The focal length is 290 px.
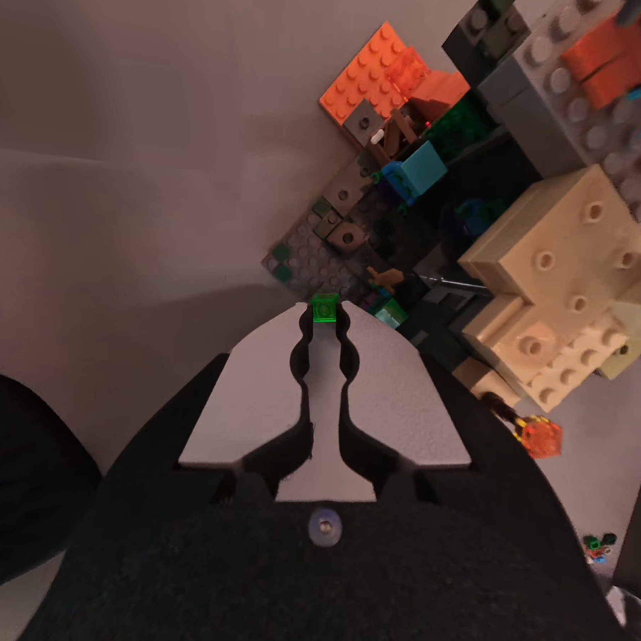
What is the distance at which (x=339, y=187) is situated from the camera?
6.02 inches

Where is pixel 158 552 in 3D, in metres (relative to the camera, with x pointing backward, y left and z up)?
(-0.046, 0.026, -0.037)

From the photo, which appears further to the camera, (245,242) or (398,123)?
(245,242)

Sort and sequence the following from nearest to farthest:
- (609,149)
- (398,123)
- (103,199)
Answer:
(609,149), (398,123), (103,199)

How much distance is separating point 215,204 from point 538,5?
19.6cm

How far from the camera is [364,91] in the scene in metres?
0.15

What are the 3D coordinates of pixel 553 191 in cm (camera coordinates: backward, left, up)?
(-7.5, -6.1, 3.4)

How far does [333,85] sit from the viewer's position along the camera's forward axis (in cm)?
14.5

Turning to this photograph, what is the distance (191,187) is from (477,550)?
0.18 meters

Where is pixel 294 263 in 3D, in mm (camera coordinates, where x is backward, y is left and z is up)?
(-161, 14, 32)

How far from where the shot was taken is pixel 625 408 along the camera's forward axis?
0.676 feet

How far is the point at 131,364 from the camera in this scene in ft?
0.56

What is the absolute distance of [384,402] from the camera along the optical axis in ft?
0.25

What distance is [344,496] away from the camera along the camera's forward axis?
203mm

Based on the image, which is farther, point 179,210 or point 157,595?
point 179,210

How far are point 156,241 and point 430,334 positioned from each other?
151 mm

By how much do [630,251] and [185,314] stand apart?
184 mm

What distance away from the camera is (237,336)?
17.2 cm

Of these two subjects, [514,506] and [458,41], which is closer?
[514,506]

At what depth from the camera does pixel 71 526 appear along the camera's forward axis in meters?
0.17

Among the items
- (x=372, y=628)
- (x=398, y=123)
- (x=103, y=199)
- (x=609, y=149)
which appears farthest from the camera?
(x=103, y=199)

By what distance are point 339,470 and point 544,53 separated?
0.21m

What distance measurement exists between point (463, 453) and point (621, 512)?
0.29 meters
